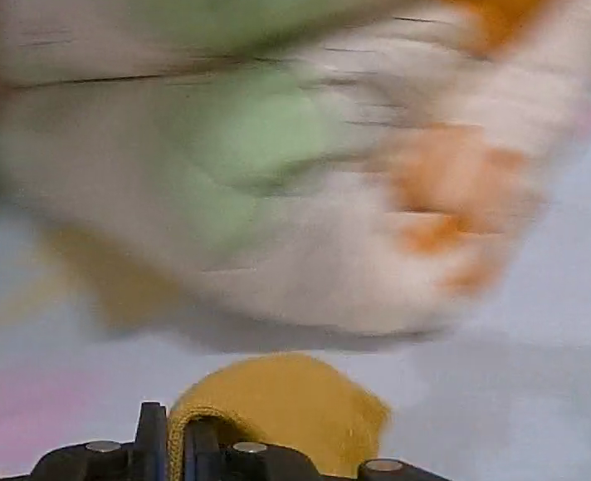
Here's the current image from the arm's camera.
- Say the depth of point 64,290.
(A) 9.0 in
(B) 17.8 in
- B
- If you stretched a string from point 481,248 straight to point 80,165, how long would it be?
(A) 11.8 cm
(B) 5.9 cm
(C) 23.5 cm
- C
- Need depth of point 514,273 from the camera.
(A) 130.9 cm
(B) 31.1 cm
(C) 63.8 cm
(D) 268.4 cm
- B
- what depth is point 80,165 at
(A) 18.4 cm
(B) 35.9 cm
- B
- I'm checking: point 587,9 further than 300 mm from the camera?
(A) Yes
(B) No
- A
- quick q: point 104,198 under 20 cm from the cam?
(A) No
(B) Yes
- A
